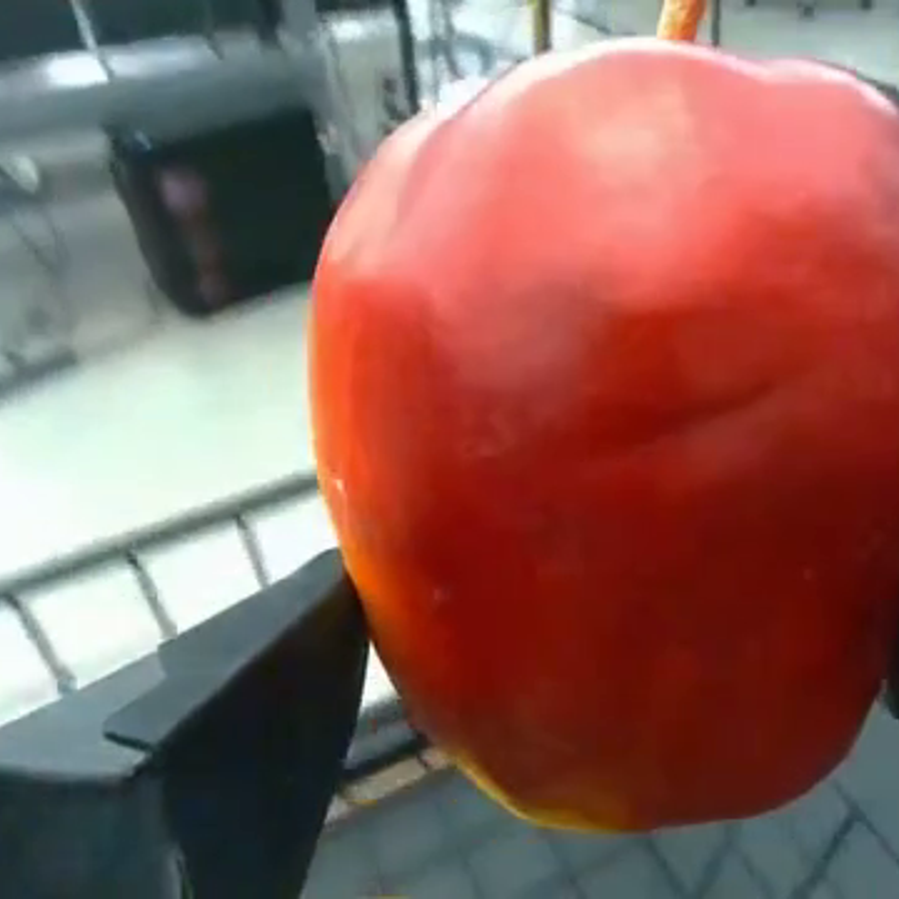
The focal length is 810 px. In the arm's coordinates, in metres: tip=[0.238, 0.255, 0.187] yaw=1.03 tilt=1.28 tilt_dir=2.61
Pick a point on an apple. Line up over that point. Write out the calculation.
Apple: at (650, 425)
Where the gripper would land: (618, 598)
Offset right in the image ≈ 0.000 m
Offset up in the image ≈ -0.022 m (as if seen from straight overhead; perspective puts the point's pixel above the landing spot)
Image right, in the arm's axes = (cos(yaw), sin(yaw)) = (cos(1.03), sin(1.03)) = (0.515, 0.857)
Image up, in the arm's axes = (-sin(yaw), cos(yaw)) = (-0.857, 0.515)
Move = offset right · image right + offset up · image up = 0.000 · (0.515, 0.857) + (-0.022) · (-0.857, 0.515) = (0.019, -0.011) m
Target = tip + move = (0.238, 0.255) + (0.019, -0.011) = (0.257, 0.244) m
Length of the move = √(0.019² + (-0.011)²) = 0.022 m
Already lined up (within 0.02 m)? 0.022 ≥ 0.02, so no
